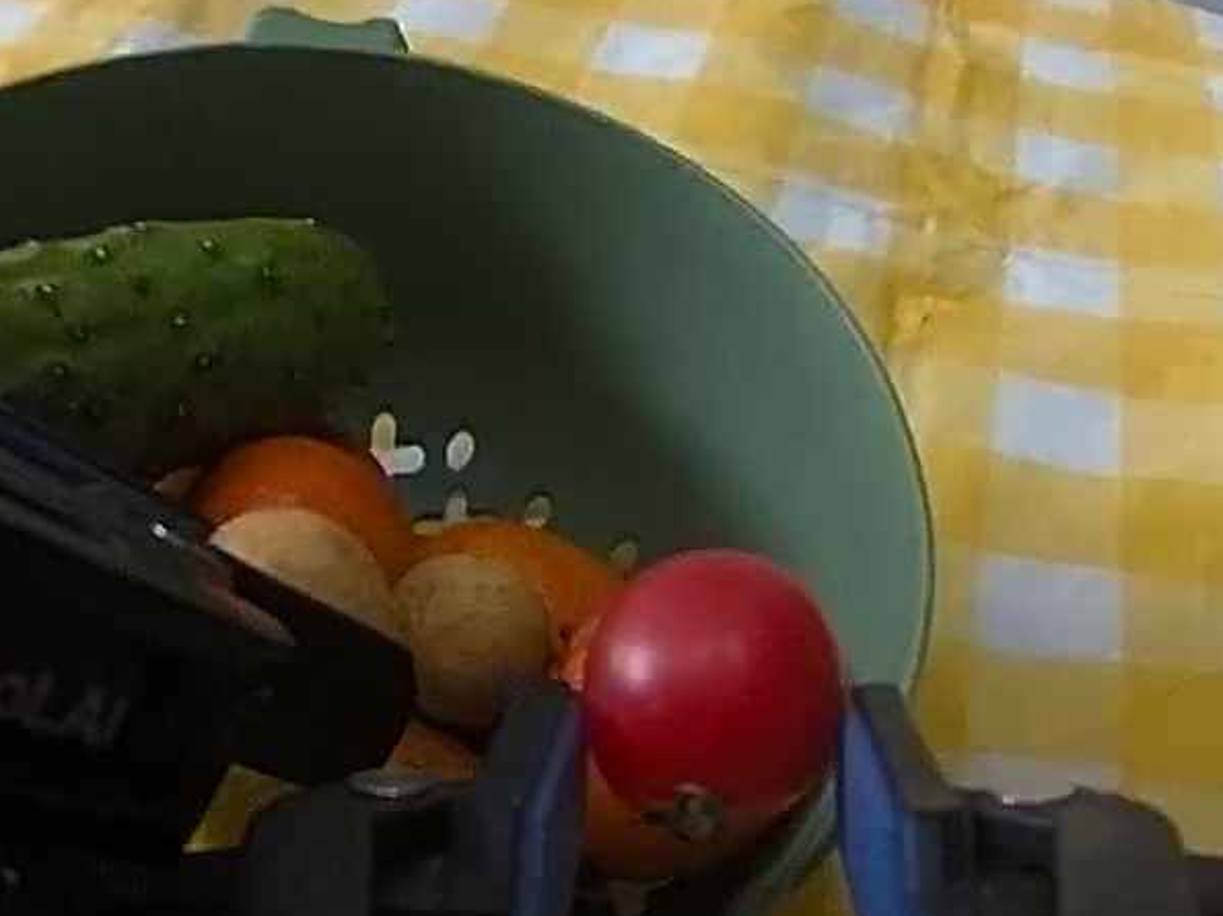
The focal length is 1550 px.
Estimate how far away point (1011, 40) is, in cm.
49.3
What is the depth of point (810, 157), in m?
0.419
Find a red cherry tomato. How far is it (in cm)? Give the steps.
Position in the image: (711, 690)
Edge pixels: (697, 552), (724, 818)
Span in pixels = √((724 − 697)² + (818 − 552)²) = 267 px
Real span ≈ 2.6 cm
Depth = focal length × real span ÷ span in pixels = 1550 × 2.6 ÷ 267 = 15.1 cm
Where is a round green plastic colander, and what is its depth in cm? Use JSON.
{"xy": [618, 346], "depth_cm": 29.0}
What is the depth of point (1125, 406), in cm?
36.4
